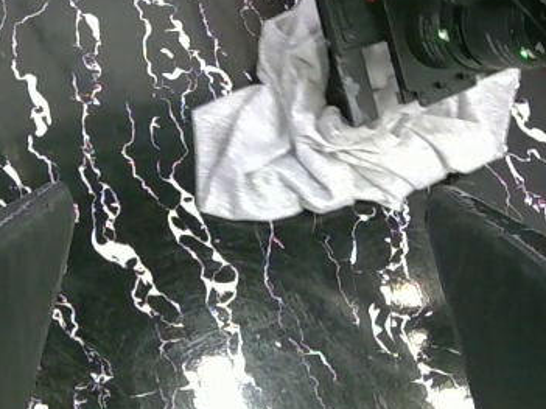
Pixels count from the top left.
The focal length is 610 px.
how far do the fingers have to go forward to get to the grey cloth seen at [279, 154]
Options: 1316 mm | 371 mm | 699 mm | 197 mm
197 mm
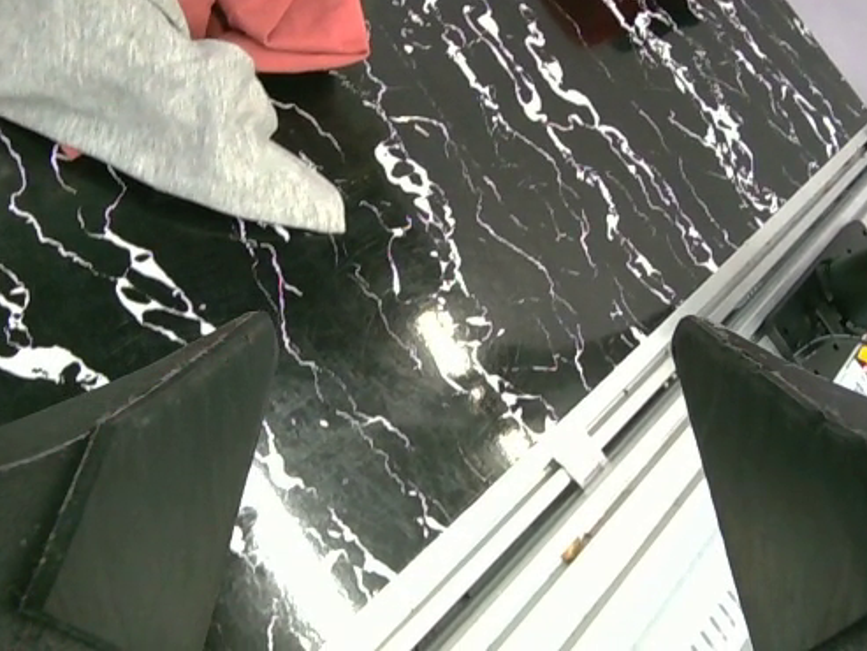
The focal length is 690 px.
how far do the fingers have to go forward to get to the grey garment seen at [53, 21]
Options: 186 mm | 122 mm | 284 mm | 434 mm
186 mm
